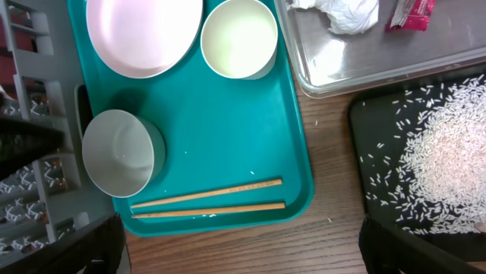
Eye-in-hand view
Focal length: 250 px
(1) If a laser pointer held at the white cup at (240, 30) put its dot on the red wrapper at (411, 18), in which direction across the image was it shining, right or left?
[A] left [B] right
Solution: [B]
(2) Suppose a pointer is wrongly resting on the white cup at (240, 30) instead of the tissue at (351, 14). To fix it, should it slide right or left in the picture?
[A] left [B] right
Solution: [B]
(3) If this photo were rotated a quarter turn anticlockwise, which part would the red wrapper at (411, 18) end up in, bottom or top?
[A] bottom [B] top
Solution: [B]
